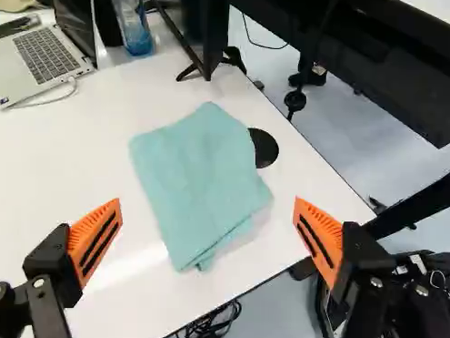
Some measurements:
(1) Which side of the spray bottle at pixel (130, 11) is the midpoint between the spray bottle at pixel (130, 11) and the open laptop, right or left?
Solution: Left
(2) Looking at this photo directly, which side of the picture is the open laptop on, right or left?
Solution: Left
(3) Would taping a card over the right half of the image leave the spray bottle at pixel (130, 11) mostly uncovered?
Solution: Yes
